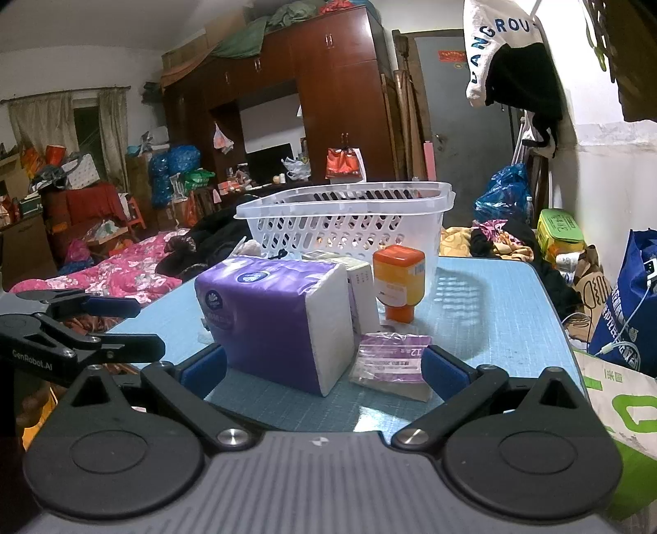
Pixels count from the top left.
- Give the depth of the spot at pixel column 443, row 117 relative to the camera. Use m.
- 2.33 m
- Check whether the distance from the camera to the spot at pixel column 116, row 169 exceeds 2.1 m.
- yes
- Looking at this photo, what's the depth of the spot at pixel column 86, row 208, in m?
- 2.30 m
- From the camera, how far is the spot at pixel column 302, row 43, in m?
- 2.23 m
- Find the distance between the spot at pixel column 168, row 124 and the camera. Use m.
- 3.20 m
